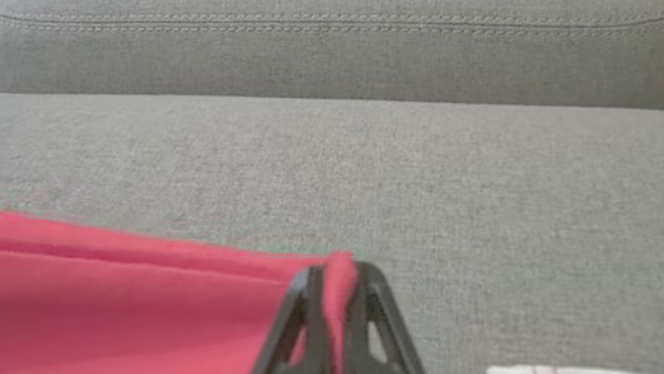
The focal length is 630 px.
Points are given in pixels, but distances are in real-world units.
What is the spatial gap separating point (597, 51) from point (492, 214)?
228 mm

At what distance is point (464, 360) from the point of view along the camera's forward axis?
185 mm

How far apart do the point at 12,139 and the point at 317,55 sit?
0.206 metres

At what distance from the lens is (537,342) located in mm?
190

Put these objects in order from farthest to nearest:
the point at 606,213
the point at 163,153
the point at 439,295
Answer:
the point at 163,153
the point at 606,213
the point at 439,295

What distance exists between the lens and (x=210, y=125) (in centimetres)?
29.6

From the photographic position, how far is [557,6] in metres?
0.411

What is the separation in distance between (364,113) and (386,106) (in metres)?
0.019

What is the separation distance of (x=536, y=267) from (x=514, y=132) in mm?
90

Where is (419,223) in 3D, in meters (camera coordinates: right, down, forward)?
(0.032, 0.014, 0.231)

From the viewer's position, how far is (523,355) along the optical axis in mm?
186

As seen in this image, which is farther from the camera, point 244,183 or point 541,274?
point 244,183

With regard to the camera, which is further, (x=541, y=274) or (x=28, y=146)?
(x=28, y=146)

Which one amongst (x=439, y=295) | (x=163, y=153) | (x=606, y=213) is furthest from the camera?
(x=163, y=153)

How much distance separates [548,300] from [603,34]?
266 millimetres

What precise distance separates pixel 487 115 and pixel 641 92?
0.174 metres

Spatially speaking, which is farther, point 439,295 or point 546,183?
point 546,183

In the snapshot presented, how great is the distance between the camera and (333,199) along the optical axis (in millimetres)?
243

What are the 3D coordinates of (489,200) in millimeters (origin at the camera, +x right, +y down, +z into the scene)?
(60, 5, 242)

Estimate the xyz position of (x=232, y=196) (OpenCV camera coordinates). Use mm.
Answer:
(-39, 4, 247)

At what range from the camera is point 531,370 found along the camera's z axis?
0.151 metres

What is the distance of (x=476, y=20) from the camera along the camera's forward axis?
16.28 inches

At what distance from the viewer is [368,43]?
423 millimetres
